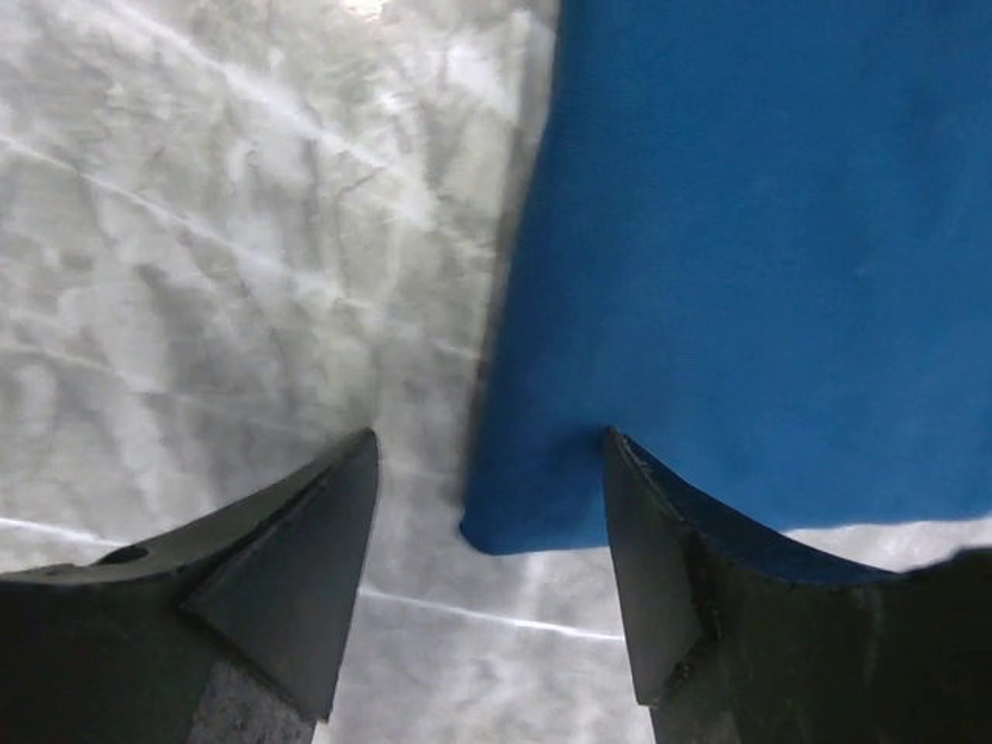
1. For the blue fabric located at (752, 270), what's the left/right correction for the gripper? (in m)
Right 0.066 meters
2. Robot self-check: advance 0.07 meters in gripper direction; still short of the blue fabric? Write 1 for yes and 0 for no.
0
